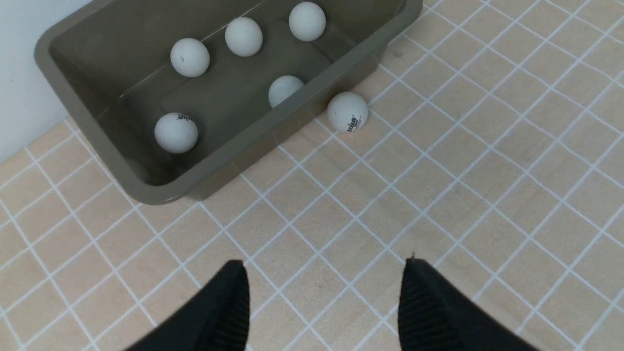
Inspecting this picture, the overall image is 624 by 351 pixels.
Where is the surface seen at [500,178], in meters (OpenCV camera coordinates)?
(0.175, -0.002, 0.414)

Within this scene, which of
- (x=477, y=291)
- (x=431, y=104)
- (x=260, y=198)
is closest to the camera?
(x=477, y=291)

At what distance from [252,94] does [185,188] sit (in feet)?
0.563

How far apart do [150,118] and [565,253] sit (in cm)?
42.0

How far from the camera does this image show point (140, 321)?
1.256 feet

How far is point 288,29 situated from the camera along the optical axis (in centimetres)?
50.6

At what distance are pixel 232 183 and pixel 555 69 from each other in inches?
13.88

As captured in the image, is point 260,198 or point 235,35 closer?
point 260,198

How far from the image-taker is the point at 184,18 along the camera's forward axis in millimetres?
477

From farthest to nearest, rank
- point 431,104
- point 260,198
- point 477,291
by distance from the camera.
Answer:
1. point 431,104
2. point 260,198
3. point 477,291

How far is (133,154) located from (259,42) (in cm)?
18.3

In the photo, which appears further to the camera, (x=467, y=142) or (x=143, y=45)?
(x=143, y=45)

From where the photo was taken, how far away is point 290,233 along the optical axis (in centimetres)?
40.6

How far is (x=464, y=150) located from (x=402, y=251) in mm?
120

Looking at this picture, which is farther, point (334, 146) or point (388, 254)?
point (334, 146)

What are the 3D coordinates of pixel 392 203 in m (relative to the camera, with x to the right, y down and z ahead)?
(0.073, 0.021, 0.411)

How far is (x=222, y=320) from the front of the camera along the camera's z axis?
3.59 inches

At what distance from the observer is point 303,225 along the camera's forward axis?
0.409m

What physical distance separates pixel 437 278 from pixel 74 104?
0.367 meters

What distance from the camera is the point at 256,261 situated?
1.304ft

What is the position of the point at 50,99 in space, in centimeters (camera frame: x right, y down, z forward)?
(-27.4, -8.5, 46.0)

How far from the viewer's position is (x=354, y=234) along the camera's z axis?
401mm

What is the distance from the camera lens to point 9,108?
1.433 ft
